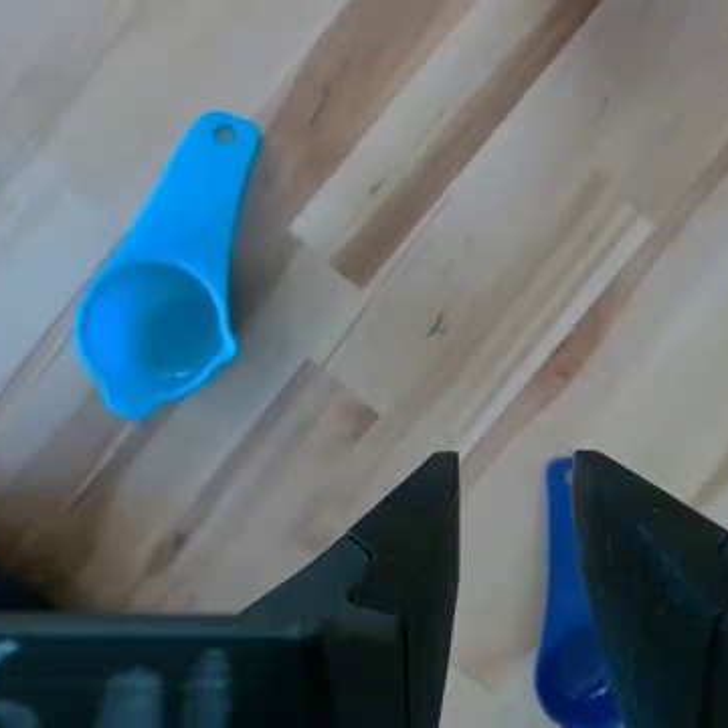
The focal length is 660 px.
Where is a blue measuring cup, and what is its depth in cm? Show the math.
Location: (156, 334)
Edge pixels: (148, 413), (178, 146)
Size in pixels = √((178 − 148)² + (413 − 146)²) = 269 px
True size ≈ 11.7 cm
Distance = focal length × true size / size in pixels = 660 × 11.7 / 269 = 28.7 cm
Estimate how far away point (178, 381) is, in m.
0.280
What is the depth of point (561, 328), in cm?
31.7
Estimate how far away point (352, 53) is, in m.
0.299
